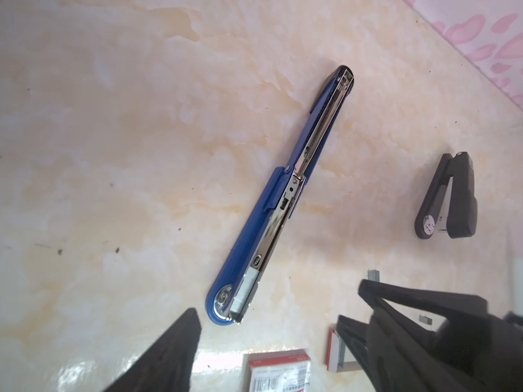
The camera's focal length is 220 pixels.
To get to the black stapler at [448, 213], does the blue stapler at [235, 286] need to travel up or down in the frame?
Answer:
up
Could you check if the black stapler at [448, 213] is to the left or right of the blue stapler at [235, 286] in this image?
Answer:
right
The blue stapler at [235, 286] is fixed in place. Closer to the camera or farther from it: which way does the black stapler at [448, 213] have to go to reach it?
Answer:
closer
